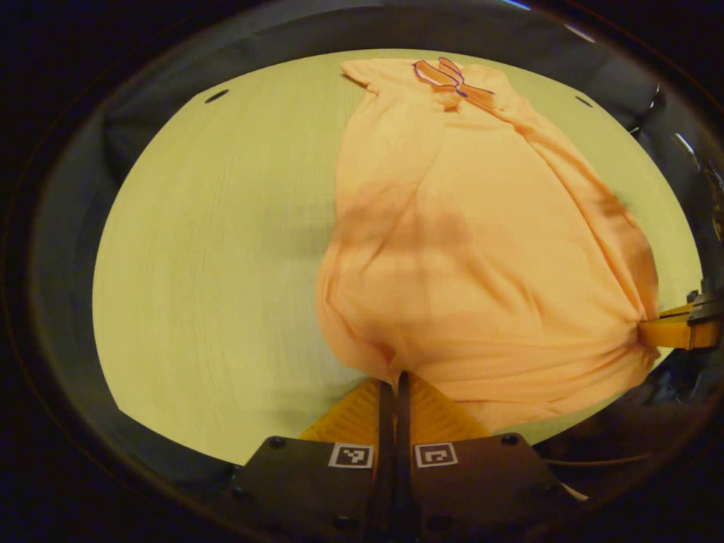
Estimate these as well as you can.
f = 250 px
the orange shirt at (484, 241) distance to camera = 0.145 metres.
Euclidean distance point (314, 246) to point (547, 271) = 0.167 metres.
depth of the pale wooden table at (213, 249) = 0.171 metres.
point (198, 344) depth estimate = 0.149 metres.
distance the pale wooden table at (213, 249) to point (404, 133) = 0.198 metres.
dist the orange shirt at (484, 241) to point (547, 373) = 0.118 metres.
